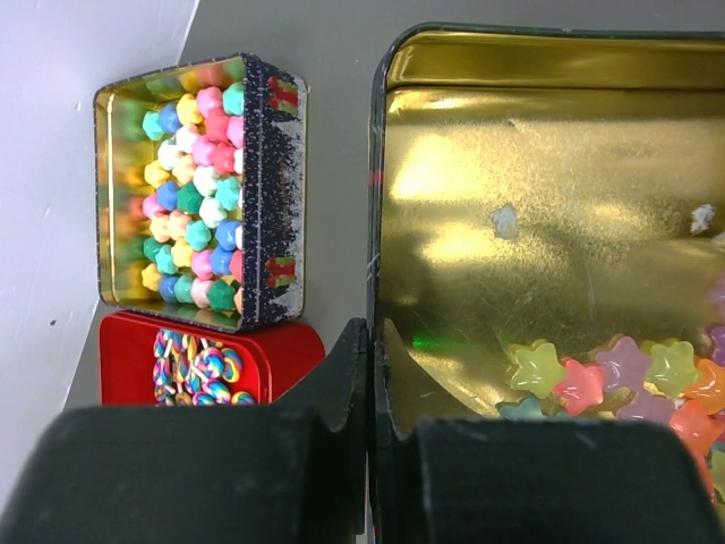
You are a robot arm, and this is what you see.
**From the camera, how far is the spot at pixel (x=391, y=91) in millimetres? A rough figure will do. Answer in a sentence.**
It's 177 millimeters away.

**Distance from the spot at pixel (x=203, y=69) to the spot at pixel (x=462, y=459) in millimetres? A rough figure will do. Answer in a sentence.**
I get 323 millimeters.

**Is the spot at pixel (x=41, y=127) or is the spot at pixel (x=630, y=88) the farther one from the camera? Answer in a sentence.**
The spot at pixel (x=41, y=127) is deeper.

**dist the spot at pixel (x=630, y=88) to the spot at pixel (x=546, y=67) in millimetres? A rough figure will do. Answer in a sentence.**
I get 39 millimeters.

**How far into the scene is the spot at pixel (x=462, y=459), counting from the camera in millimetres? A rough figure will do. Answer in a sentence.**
The depth is 32 millimeters.

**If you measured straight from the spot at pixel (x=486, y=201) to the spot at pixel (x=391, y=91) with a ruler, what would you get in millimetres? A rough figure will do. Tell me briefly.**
About 58 millimeters apart.

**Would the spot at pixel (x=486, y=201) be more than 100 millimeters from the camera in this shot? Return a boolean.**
True

